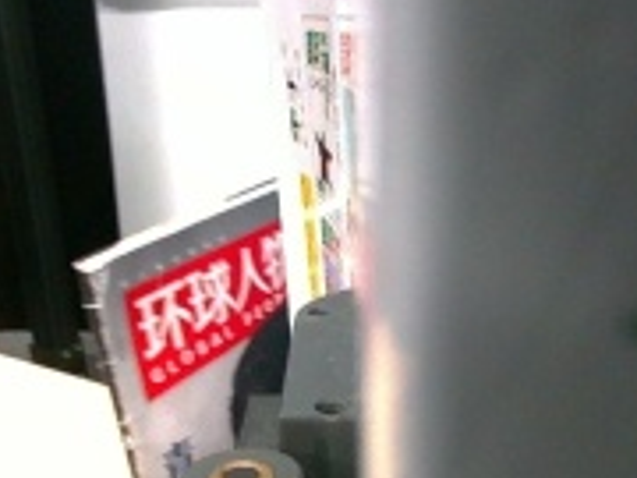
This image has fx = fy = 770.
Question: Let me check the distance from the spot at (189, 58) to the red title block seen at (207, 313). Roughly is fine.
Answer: The estimated distance from the red title block seen at (207, 313) to the spot at (189, 58) is 1.6 m.

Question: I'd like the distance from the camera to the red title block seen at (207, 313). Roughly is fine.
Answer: The red title block seen at (207, 313) has a depth from the camera of 0.3 m.

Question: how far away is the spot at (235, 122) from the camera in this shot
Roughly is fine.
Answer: In this image, the depth of the spot at (235, 122) is roughly 1.8 m.

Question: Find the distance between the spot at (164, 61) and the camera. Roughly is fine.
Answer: The spot at (164, 61) is at a depth of 1.9 m.

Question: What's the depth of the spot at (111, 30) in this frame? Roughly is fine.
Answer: The spot at (111, 30) sits 1.9 m from the camera.

